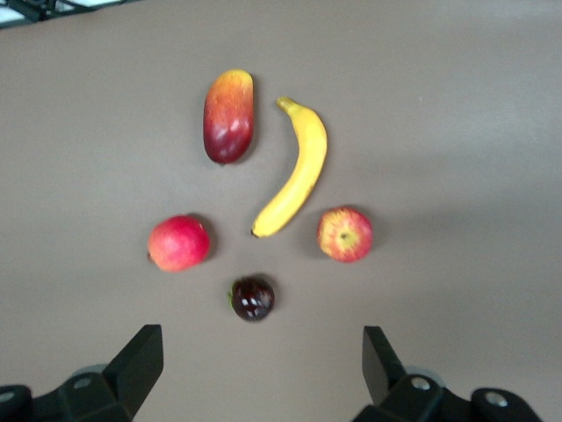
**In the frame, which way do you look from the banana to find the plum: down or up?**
down

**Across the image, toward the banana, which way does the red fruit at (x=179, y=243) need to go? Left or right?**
right

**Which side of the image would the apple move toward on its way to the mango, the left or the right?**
left

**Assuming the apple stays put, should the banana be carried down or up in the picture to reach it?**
down

